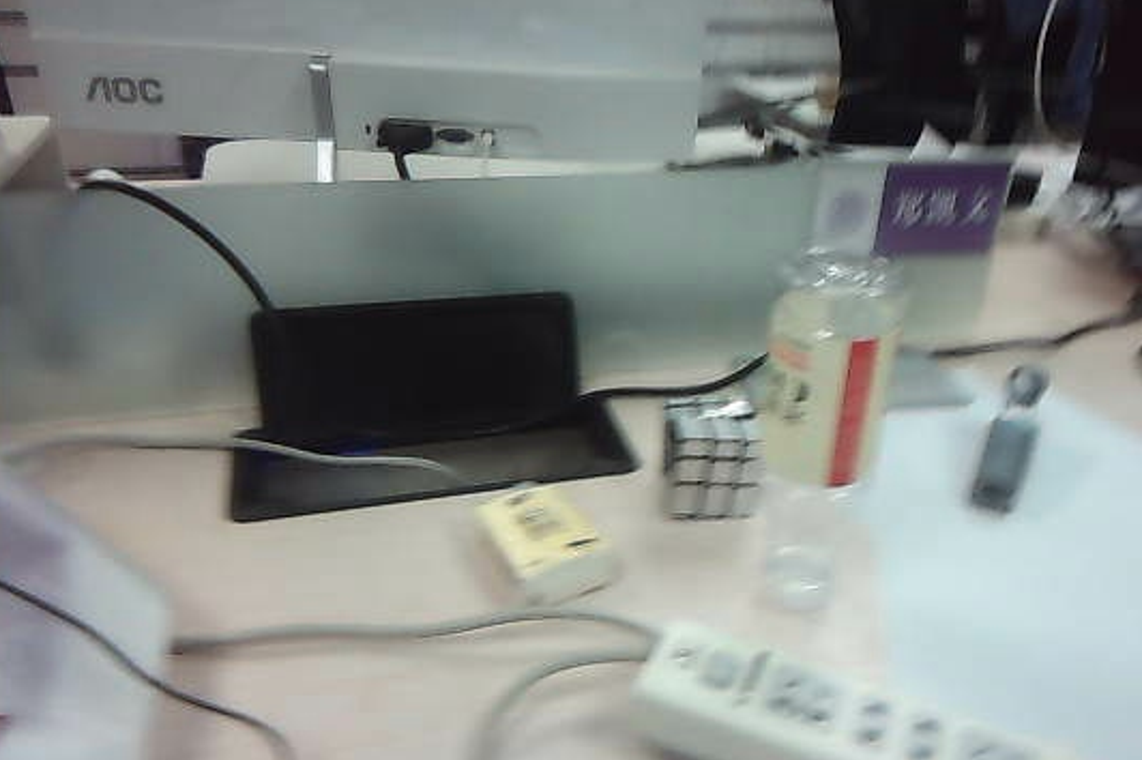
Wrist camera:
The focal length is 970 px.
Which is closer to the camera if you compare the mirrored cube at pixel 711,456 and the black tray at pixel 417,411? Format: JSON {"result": "mirrored cube"}
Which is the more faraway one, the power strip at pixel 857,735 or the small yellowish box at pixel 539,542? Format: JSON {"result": "small yellowish box"}
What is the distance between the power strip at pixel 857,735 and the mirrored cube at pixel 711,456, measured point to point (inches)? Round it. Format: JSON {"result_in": 9}
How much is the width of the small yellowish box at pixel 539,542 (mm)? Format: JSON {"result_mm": 57}
